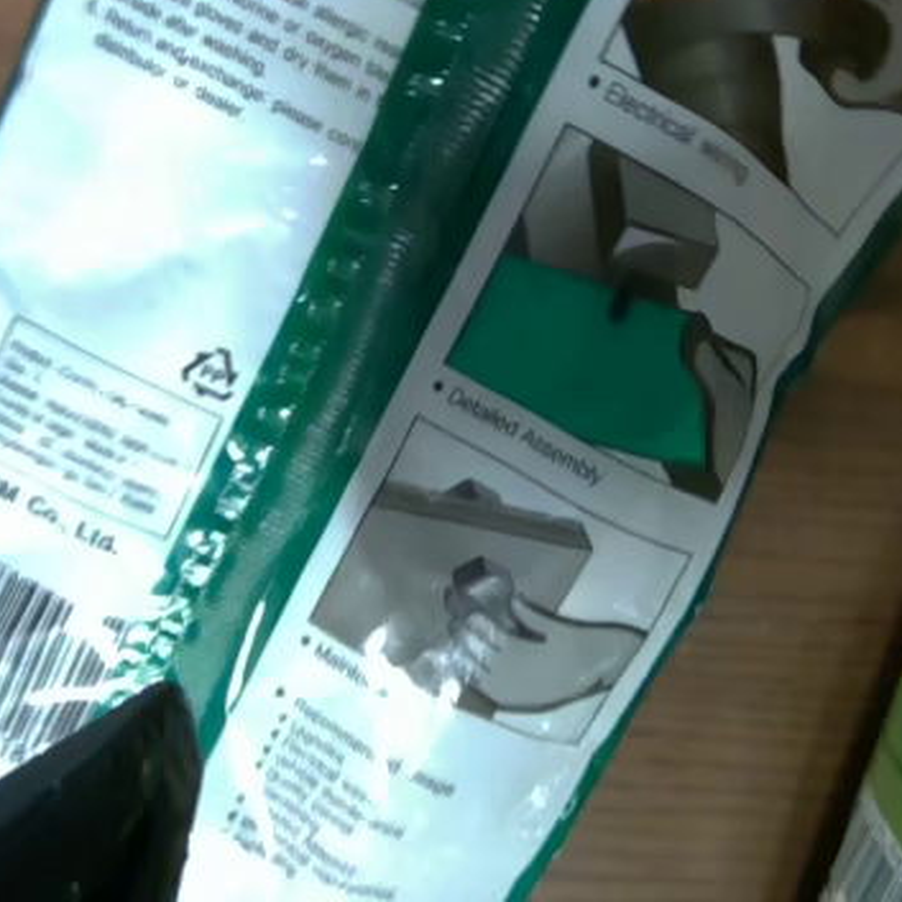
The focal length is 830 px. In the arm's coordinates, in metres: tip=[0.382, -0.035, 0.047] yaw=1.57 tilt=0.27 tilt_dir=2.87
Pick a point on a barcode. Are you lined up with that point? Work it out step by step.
Barcode: at (872, 847)
Spot straight below the gripper: (520, 575)
Offset right in the image ≈ 0.058 m
Offset up in the image ≈ -0.040 m
Image right, in the arm's axes = (cos(yaw), sin(yaw)) = (cos(1.57), sin(1.57)) = (0.001, 1.000)
Image up, in the arm's axes = (-sin(yaw), cos(yaw)) = (-1.000, 0.001)
Move = offset right × image right + offset up × image up = 0.058 × (0.001, 1.000) + (-0.040) × (-1.000, 0.001) = (0.040, 0.058) m
Target = tip + move = (0.382, -0.035) + (0.040, 0.058) = (0.422, 0.023) m
Distance to move = √(0.040² + 0.058²) = 0.070 m
Lined up (within 0.02 m)? 0.070 ≥ 0.02, so no
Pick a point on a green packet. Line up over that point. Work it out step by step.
Green packet: at (412, 254)
Spot straight below the gripper: (520, 575)
Offset right in the image ≈ -0.016 m
Offset up in the image ≈ 0.056 m
Image right, in the arm's axes = (cos(yaw), sin(yaw)) = (cos(1.57), sin(1.57)) = (0.001, 1.000)
Image up, in the arm's axes = (-sin(yaw), cos(yaw)) = (-1.000, 0.001)
Move = offset right × image right + offset up × image up = -0.016 × (0.001, 1.000) + 0.056 × (-1.000, 0.001) = (-0.056, -0.016) m
Target = tip + move = (0.382, -0.035) + (-0.056, -0.016) = (0.326, -0.051) m
Distance to move = √((-0.056)² + (-0.016)²) = 0.058 m
Lined up before the move (within 0.02 m)? 0.058 ≥ 0.02, so no
